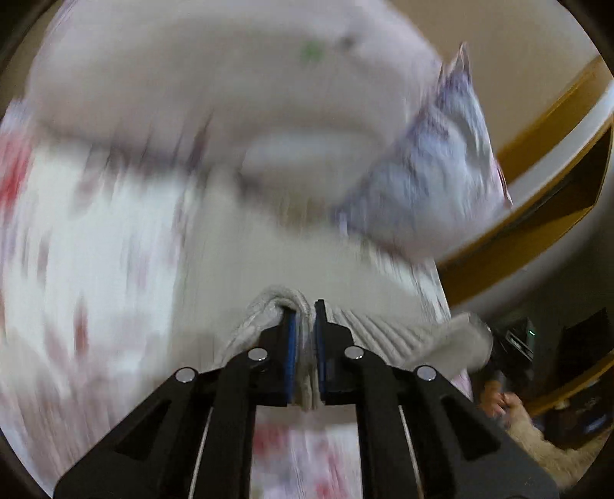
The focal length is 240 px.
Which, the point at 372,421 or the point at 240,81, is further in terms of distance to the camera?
the point at 240,81

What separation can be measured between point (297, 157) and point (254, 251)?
0.112 meters

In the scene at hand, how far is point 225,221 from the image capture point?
0.804ft

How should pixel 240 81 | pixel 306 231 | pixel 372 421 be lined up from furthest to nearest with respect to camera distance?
pixel 306 231 → pixel 240 81 → pixel 372 421

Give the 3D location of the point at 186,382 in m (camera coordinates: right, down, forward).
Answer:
(-0.039, 0.042, 0.062)

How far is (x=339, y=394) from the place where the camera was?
0.216ft

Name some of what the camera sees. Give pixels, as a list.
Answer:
- small cream ribbed knit garment (368,329)
- lilac patterned pillow (433,169)

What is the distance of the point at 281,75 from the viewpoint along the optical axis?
15.8 centimetres

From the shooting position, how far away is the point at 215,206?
0.244 m

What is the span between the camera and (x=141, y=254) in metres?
0.166

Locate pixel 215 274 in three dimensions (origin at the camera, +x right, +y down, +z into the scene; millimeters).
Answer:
(-84, 20, 209)

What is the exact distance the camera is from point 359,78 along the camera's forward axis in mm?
166

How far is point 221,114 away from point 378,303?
34.7 cm

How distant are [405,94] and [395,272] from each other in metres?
0.362

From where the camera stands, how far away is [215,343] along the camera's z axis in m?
0.173

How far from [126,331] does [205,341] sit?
0.067m

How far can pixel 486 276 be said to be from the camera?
164.2cm
